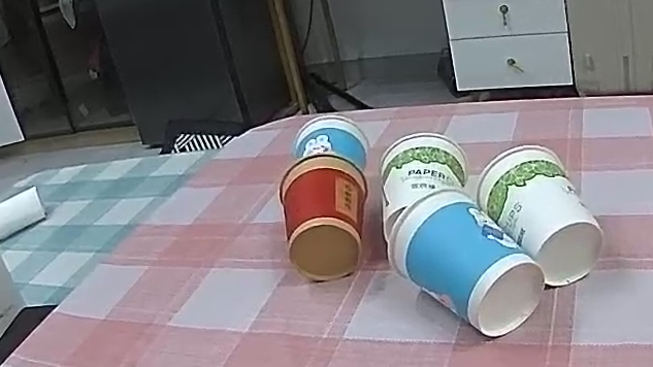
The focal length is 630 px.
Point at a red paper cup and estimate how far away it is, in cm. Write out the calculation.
Location: (325, 190)
Edges: (284, 217), (362, 217)
Span in the image = 362 - 284 = 78 px
Physical span ≈ 6.2 cm
Depth = focal length · physical span / span in the image = 630 · 6.2 / 78 = 50.1 cm
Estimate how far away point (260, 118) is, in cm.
217.2
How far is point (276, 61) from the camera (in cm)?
220.3
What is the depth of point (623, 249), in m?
0.444
